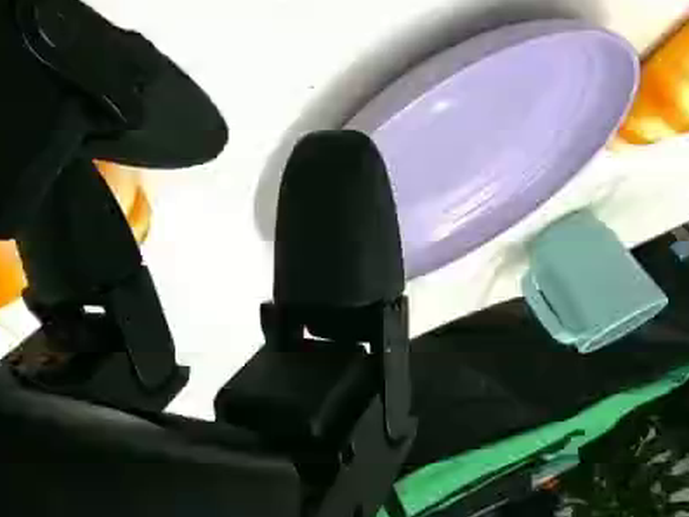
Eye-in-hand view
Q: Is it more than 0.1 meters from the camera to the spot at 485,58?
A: Yes
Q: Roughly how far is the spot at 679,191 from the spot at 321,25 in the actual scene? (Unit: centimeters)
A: 50.9 centimeters
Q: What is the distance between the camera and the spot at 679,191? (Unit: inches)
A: 25.3 inches
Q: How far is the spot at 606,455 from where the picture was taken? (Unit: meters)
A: 4.502 meters
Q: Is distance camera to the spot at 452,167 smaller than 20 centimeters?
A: No
